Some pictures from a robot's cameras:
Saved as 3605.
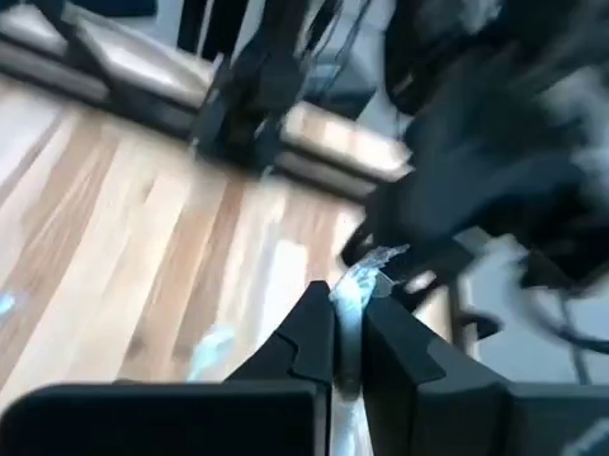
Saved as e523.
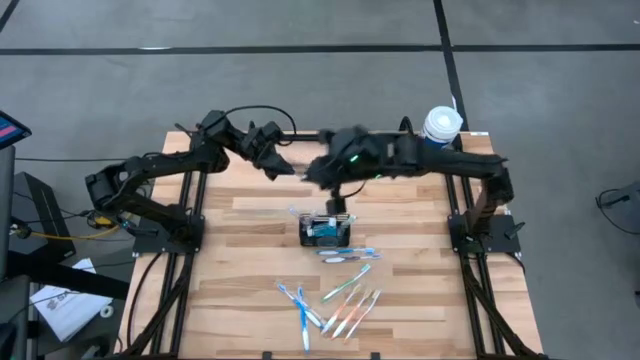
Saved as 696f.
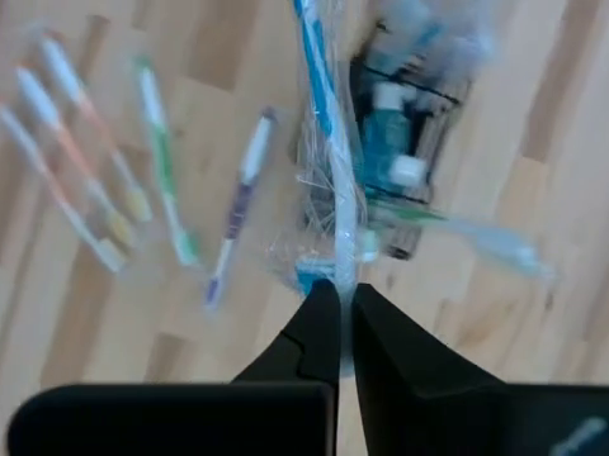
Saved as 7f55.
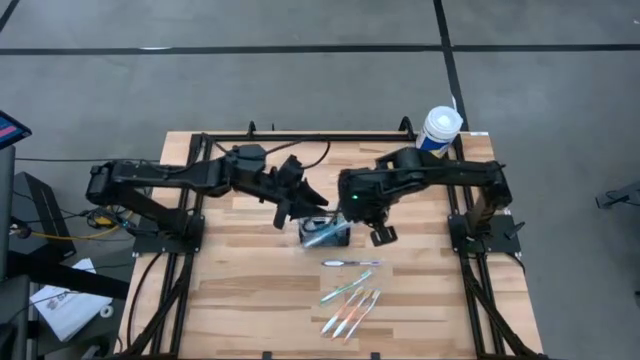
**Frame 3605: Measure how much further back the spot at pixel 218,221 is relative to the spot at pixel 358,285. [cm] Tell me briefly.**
Roughly 43.6 cm farther from the camera.

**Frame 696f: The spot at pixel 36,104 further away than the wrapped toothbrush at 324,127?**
Yep

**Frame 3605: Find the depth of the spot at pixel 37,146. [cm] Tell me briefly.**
About 49.3 cm.

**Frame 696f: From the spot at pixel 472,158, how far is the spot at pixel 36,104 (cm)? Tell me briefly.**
Around 39.0 cm, point to point.

